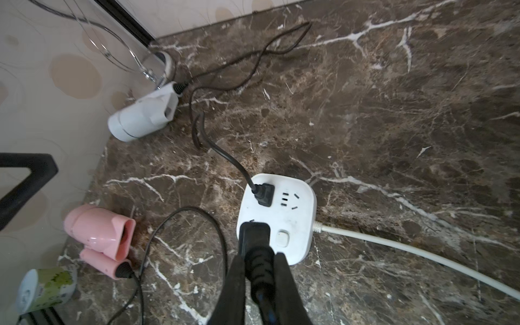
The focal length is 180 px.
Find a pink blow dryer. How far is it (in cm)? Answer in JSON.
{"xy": [100, 228], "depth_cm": 33.3}
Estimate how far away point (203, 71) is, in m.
0.427
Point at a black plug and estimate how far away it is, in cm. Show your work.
Location: (264, 191)
Edge pixels: (260, 204), (265, 183)
Apparent span = √((265 - 260)² + (204 - 183)²) = 22 px
Actual span ≈ 2.8 cm
Depth = focal length · actual span / apparent span = 180 · 2.8 / 22 = 22.9 cm
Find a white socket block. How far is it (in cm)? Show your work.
Location: (289, 215)
Edge pixels: (240, 210), (312, 226)
Apparent span = √((312 - 240)² + (226 - 210)²) = 74 px
Actual span ≈ 9.8 cm
Depth = focal length · actual span / apparent span = 180 · 9.8 / 74 = 23.8 cm
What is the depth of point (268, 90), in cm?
33.1
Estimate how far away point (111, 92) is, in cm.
56.9
